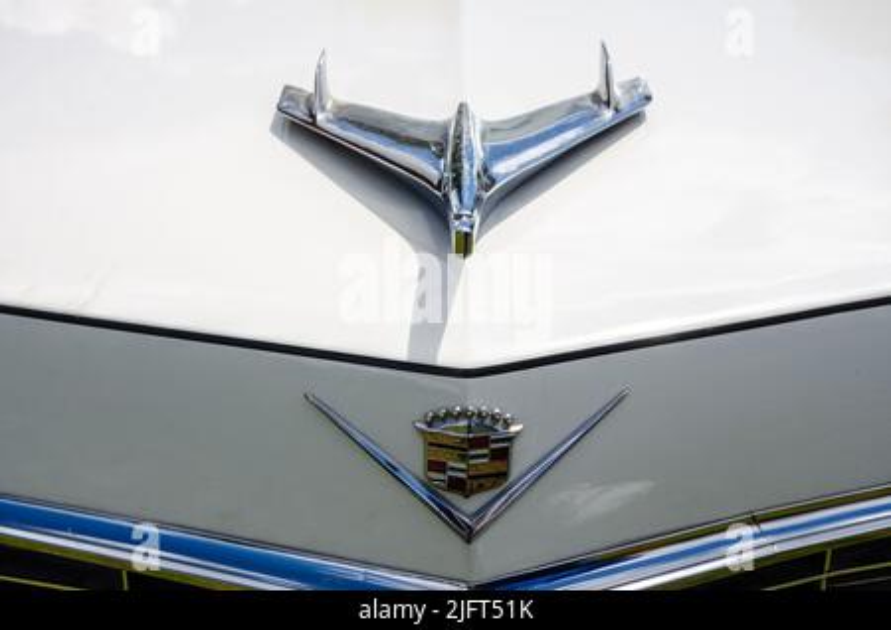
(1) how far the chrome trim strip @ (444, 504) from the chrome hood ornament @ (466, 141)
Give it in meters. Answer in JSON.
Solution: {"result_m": 0.37}
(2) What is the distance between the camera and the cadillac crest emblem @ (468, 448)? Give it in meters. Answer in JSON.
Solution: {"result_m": 1.59}
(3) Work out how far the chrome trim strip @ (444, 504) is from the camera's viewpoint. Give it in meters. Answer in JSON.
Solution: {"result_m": 1.63}
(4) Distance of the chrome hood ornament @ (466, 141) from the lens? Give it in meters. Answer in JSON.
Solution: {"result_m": 1.69}
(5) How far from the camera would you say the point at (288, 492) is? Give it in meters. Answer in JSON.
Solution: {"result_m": 1.63}
